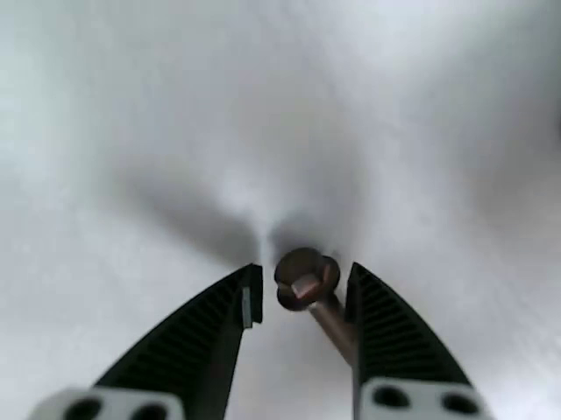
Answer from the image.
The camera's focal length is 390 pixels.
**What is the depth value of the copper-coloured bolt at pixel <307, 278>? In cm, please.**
12.1 centimeters

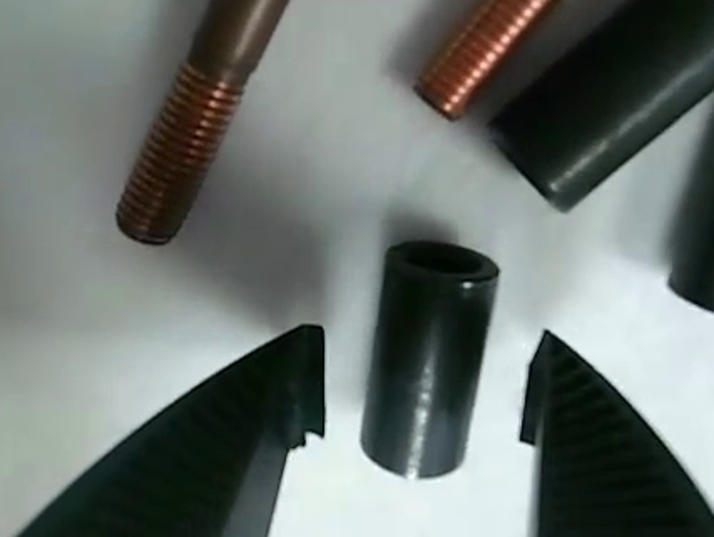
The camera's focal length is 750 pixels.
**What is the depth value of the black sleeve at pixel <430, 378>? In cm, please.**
11.5 centimeters

